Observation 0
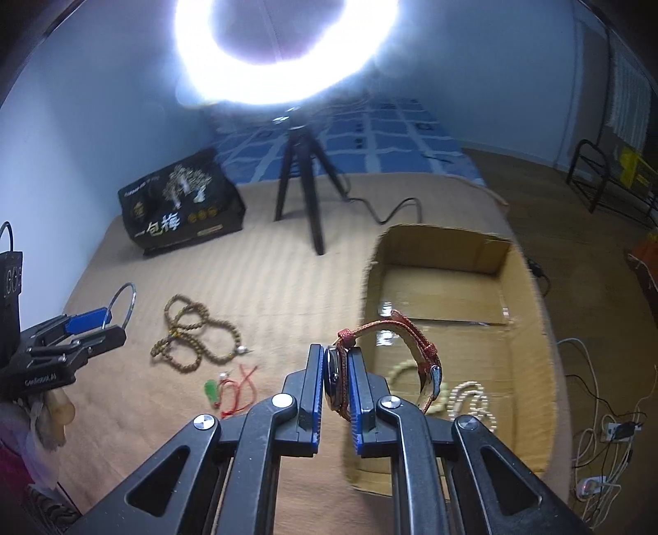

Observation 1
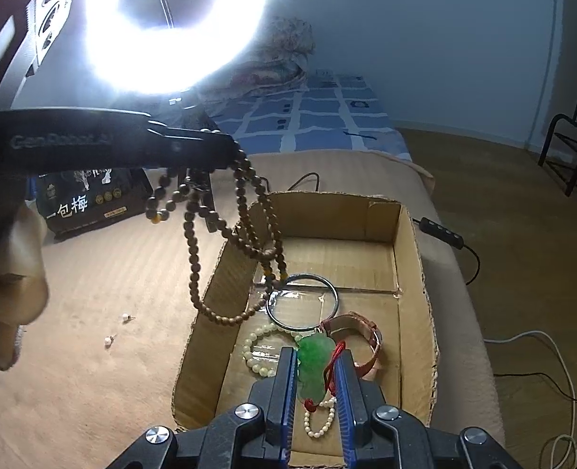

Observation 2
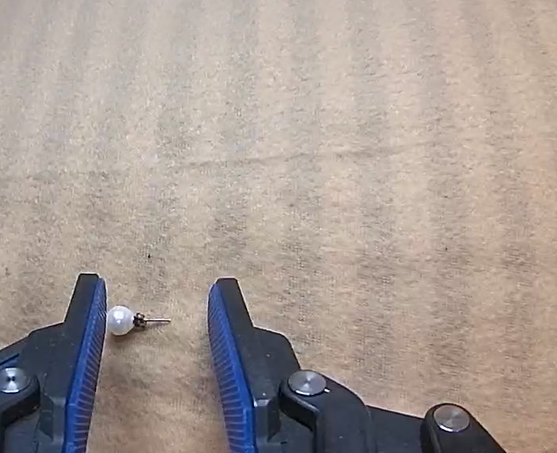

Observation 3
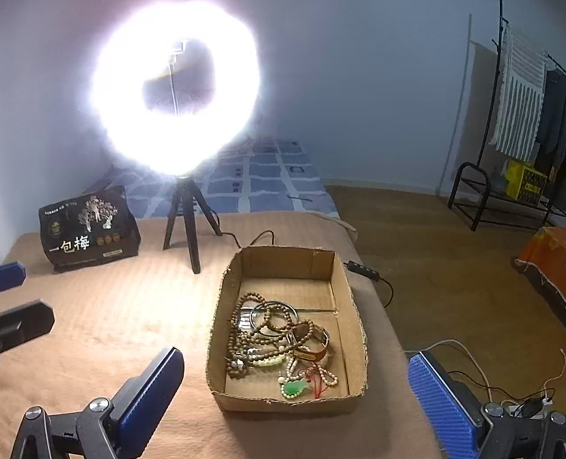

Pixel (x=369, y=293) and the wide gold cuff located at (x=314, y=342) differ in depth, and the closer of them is the wide gold cuff located at (x=314, y=342).
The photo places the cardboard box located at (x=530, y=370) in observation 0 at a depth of 7 inches.
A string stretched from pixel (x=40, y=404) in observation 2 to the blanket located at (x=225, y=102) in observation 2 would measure 4 inches.
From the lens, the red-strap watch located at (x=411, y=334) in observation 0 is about 5 inches away.
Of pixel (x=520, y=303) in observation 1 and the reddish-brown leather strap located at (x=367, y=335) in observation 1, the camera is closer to the reddish-brown leather strap located at (x=367, y=335) in observation 1.
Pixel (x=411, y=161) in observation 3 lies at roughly 71 inches from the camera.
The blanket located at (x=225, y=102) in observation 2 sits 6 inches from the camera.
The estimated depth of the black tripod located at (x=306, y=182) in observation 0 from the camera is 13 inches.
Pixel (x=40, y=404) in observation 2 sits 3 inches from the camera.
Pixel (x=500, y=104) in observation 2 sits 6 inches from the camera.
